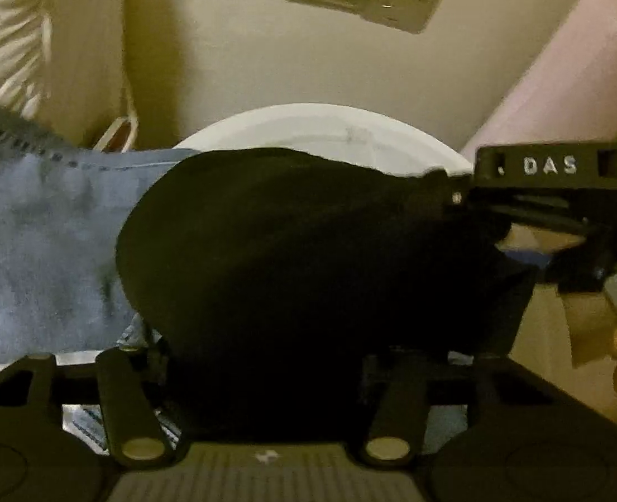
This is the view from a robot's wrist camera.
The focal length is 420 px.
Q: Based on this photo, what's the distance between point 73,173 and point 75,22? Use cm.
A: My estimate is 11 cm.
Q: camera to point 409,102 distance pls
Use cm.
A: Somewhere near 49 cm.
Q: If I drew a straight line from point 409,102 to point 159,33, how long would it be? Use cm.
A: Estimated: 31 cm.
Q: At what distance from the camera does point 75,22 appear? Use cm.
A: Roughly 23 cm from the viewpoint.
